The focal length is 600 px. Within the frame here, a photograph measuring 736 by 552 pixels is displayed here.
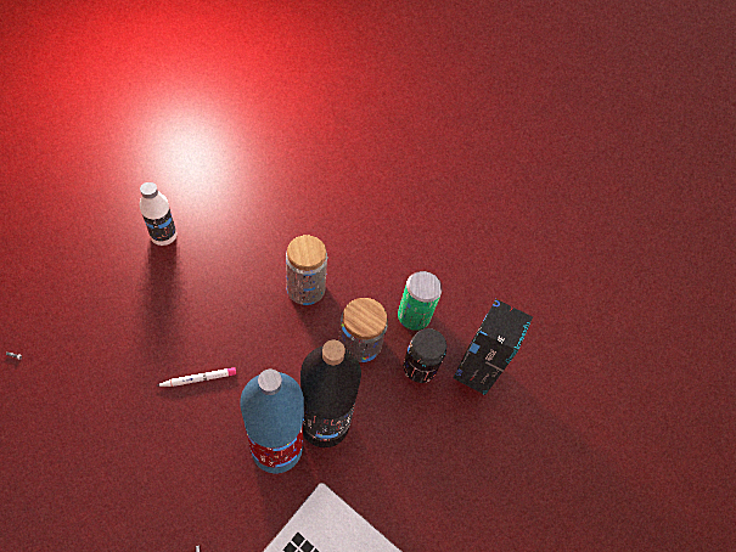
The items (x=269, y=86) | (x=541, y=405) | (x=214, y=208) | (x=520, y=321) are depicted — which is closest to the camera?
(x=520, y=321)

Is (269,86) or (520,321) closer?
(520,321)

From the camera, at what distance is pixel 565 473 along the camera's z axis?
3.491 ft

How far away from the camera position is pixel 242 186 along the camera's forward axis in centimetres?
132.7

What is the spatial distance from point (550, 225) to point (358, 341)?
0.568 metres

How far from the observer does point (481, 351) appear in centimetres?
101.4

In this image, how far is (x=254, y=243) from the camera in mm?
1252

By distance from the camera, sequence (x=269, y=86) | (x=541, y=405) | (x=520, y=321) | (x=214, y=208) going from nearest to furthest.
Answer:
(x=520, y=321) → (x=541, y=405) → (x=214, y=208) → (x=269, y=86)

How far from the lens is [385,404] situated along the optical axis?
1.097 meters

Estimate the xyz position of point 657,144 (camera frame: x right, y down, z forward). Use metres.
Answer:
(0.729, -0.333, 1.527)

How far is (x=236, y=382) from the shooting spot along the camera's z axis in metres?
1.091

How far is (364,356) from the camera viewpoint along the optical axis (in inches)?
43.63

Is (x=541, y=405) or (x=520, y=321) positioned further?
(x=541, y=405)

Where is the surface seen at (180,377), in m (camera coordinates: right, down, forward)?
(-0.336, 0.182, 1.075)

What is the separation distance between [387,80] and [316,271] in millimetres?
694

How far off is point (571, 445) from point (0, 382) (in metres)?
1.020

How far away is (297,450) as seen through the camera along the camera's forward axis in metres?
0.965

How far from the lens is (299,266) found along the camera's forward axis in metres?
1.071

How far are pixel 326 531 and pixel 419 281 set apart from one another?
1.482ft

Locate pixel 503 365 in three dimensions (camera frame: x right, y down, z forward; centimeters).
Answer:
(22.6, 15.0, 101.2)

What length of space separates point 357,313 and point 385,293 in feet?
0.548

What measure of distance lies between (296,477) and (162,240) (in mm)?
544
